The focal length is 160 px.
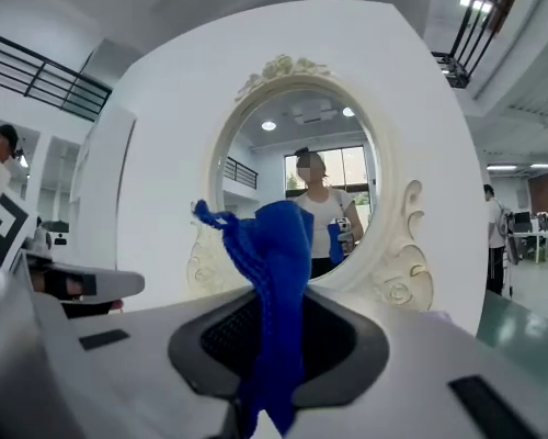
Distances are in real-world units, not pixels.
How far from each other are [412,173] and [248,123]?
494mm

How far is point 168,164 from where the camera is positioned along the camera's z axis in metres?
0.600

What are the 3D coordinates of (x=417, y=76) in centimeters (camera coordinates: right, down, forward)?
(39.2, -38.2, 26.0)

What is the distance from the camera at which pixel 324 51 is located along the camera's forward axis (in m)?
0.339

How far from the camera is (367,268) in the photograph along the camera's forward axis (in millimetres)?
300

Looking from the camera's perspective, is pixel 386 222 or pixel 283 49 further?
pixel 283 49

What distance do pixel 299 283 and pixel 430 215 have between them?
350 millimetres

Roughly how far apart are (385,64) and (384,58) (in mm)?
26

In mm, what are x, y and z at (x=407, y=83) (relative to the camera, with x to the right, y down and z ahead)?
(348, -346, 270)

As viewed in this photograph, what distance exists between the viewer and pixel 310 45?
14.00 inches

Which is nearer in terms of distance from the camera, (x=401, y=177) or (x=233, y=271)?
(x=401, y=177)

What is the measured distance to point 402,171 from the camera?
0.903 ft

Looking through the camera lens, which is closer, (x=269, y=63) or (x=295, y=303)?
(x=295, y=303)

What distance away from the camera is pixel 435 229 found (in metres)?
0.255

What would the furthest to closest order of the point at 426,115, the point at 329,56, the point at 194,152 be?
the point at 194,152 → the point at 329,56 → the point at 426,115

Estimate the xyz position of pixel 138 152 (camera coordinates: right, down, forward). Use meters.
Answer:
(-0.806, -0.372, 0.781)

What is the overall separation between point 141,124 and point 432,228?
4.756ft

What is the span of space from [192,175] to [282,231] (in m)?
0.528

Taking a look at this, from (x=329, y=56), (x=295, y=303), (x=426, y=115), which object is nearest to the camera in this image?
(x=295, y=303)

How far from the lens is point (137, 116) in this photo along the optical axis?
0.884 m

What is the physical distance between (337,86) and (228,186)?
422 millimetres

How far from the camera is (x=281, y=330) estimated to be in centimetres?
8.0

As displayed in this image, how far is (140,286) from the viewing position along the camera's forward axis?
0.507 feet
